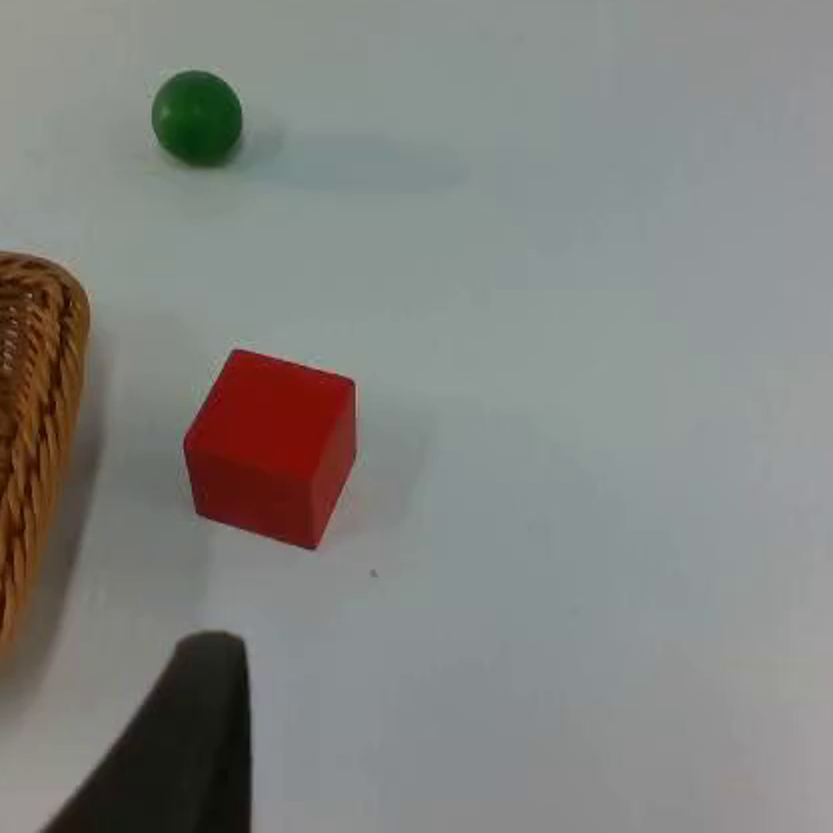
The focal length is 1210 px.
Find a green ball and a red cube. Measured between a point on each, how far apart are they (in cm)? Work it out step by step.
Green ball: pixel (194, 104), depth ≈ 57.6 cm
Red cube: pixel (270, 444), depth ≈ 42.8 cm
Difference in the image plane ≈ 15.9 cm
Depth difference = 57.6 − 42.8 = 14.8 cm
Straight-line distance = √(difference in the image plane² + depth difference²) = √(15.9² + 14.8²) = 21.7 cm
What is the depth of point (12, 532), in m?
0.389
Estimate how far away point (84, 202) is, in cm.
58.7
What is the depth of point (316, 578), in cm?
44.9
